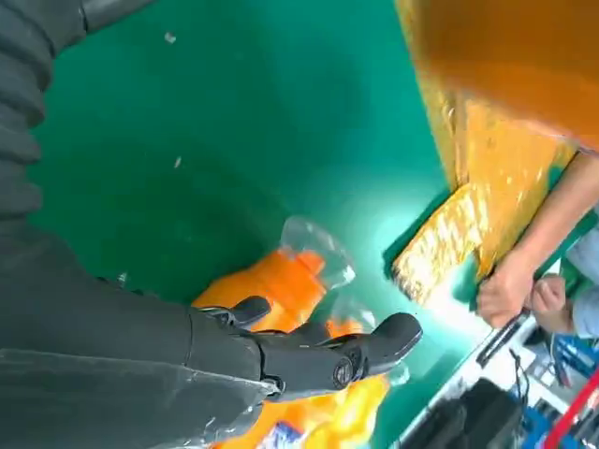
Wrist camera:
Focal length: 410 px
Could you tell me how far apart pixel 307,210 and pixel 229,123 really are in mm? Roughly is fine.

Best guess: 104 mm.

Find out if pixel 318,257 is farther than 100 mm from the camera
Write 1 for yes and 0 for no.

1

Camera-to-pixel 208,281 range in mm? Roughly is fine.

Somewhere near 303 mm.

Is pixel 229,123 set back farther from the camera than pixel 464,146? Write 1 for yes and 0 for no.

0

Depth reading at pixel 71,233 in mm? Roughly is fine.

228 mm, roughly.

